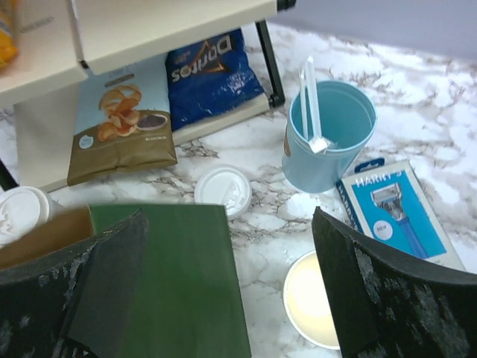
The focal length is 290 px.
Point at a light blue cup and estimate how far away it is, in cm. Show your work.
Position in the image: (346, 110)
Edge pixels: (287, 178), (355, 86)
Size in the image = sqrt((355 - 287)^2 + (178 - 86)^2) = 114 px
Real size: about 17.3 cm
Depth = focal length * real size / size in the image = 290 * 17.3 / 114 = 44.0 cm
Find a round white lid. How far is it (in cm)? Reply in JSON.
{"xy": [20, 205], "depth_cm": 39.3}
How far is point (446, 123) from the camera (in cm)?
51.5
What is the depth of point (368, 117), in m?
0.38
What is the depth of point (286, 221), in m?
0.48
